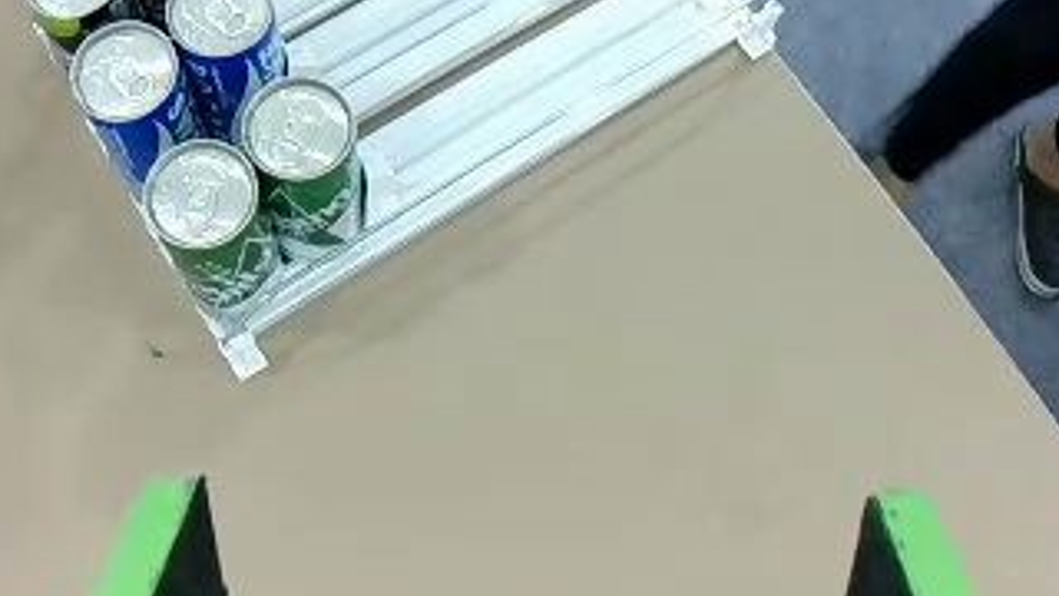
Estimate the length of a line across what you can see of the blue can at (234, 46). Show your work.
Physical span ≈ 4.7 cm
Edge pixels: (182, 64), (276, 32)
Apparent span = √((276 − 182)² + (64 − 32)²) = 99 px
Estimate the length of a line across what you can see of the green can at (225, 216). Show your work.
Physical span ≈ 4.8 cm
Edge pixels: (164, 247), (259, 199)
Apparent span = √((259 − 164)² + (247 − 199)²) = 106 px
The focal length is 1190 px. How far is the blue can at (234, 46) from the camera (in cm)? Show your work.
Depth = focal length × physical span ÷ apparent span = 1190 × 4.7 ÷ 99 = 56.5 cm
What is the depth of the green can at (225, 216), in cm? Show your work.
Depth = focal length × physical span ÷ apparent span = 1190 × 4.8 ÷ 106 = 53.9 cm
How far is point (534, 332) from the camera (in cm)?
65.4
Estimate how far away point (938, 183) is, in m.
1.716
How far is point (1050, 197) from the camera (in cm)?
162.8
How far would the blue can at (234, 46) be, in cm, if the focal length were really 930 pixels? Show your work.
Depth = focal length × physical span ÷ apparent span = 930 × 4.7 ÷ 99 = 44.2 cm
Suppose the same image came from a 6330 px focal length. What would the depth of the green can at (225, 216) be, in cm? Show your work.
Depth = focal length × physical span ÷ apparent span = 6330 × 4.8 ÷ 106 = 286.6 cm
